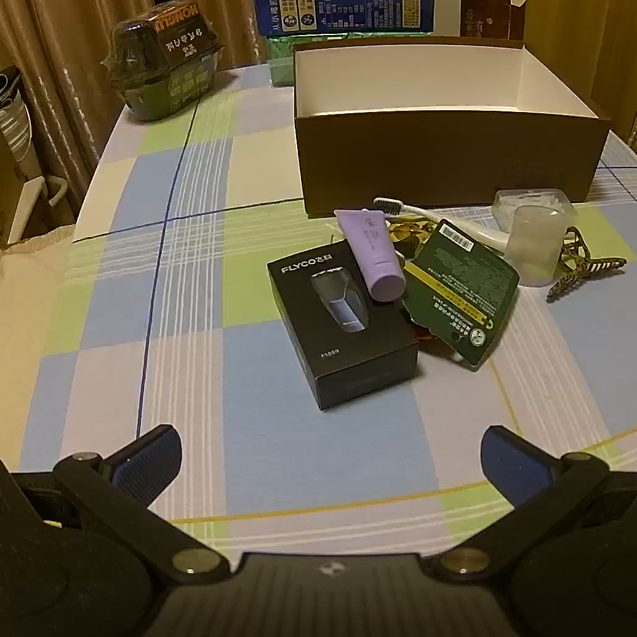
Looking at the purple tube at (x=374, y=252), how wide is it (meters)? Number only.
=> 0.032
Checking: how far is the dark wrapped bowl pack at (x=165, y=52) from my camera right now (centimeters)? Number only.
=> 58.9
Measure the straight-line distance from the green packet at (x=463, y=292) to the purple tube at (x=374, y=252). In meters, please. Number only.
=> 0.083
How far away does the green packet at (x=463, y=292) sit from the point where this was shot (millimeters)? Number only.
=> 366
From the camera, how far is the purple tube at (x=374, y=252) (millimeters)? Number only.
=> 349
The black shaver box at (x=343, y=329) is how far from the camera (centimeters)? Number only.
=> 33.7
